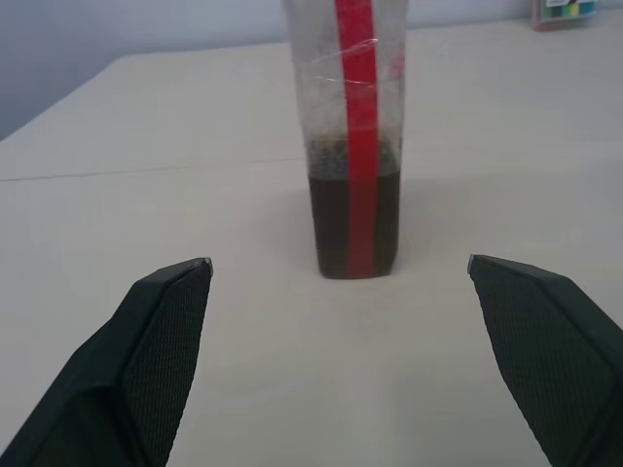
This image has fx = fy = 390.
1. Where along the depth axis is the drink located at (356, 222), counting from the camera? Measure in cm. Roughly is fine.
I'd estimate 18 cm.
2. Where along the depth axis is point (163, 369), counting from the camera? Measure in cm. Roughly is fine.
I'd estimate 7 cm.
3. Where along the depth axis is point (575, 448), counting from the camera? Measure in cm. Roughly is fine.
I'd estimate 6 cm.
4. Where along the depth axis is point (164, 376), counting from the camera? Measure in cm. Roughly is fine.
I'd estimate 7 cm.
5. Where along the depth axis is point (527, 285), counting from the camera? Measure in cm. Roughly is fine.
I'd estimate 8 cm.
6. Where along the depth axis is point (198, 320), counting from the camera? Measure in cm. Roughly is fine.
I'd estimate 9 cm.
